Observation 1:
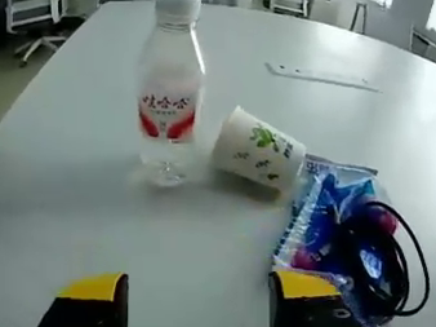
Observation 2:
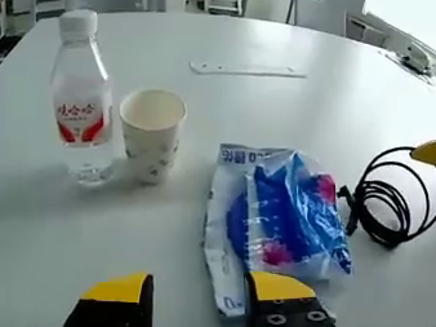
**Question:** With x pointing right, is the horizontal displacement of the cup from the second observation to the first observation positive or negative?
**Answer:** positive

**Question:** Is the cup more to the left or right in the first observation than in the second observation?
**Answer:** right

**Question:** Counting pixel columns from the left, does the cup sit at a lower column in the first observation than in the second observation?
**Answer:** no

